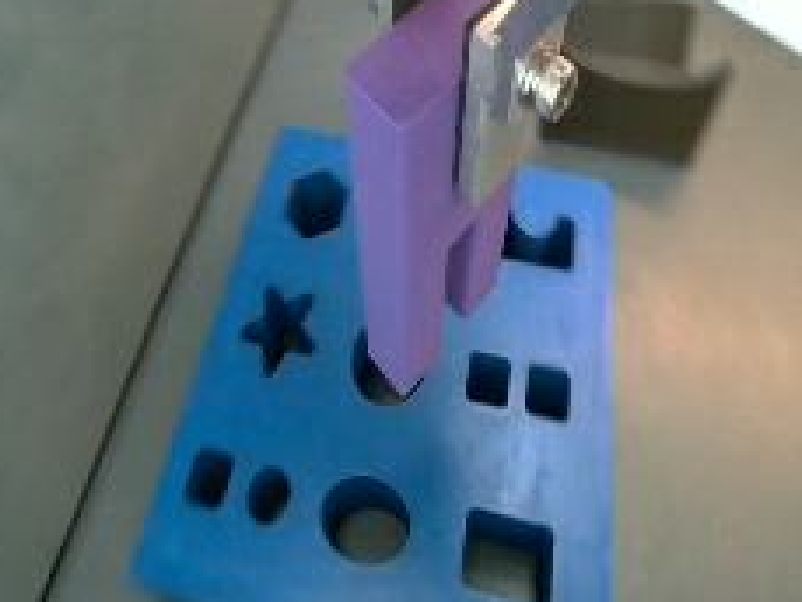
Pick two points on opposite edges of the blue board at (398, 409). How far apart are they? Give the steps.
Physical size ≈ 22.7 cm
Edge pixels: (198, 376), (612, 446)
Size in pixels = √((612 − 198)² + (446 − 376)²) = 420 px
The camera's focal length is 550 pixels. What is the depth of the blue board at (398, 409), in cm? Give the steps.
Depth = focal length × physical size / size in pixels = 550 × 22.7 / 420 = 29.7 cm
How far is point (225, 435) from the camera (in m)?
0.293
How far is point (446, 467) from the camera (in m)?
0.283
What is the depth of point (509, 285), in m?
0.328
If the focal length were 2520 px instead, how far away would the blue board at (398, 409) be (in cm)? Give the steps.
Depth = focal length × physical size / size in pixels = 2520 × 22.7 / 420 = 136.2 cm
